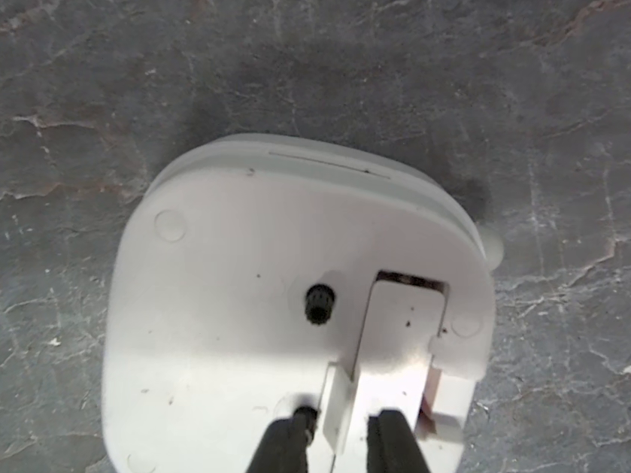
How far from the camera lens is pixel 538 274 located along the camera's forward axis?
0.501 feet

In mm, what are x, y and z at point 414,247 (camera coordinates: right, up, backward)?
(22, -2, -113)

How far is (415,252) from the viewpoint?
113 millimetres

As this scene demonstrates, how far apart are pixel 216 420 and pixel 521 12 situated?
0.411ft

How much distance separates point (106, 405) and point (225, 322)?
0.036 meters

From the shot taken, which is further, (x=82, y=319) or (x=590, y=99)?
(x=82, y=319)

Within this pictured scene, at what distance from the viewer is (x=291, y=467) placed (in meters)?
0.087

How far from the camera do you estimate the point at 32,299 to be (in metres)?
0.165

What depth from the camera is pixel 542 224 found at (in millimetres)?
147

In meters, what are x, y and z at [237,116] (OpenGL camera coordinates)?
(-0.022, 0.032, -0.142)

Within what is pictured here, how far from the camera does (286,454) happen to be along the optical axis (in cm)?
8.9

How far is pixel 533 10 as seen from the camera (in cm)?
12.8

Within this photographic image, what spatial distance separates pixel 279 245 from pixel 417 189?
0.112 feet

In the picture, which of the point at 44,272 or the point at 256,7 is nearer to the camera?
the point at 256,7

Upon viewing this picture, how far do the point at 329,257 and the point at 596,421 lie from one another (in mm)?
115

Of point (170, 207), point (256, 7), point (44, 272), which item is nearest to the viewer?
point (170, 207)

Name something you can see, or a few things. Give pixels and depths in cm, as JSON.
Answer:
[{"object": "alarm", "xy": [219, 358], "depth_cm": 12.3}, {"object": "small white cover plate", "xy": [400, 335], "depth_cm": 11.9}]

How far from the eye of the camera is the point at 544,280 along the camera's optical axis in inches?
6.03
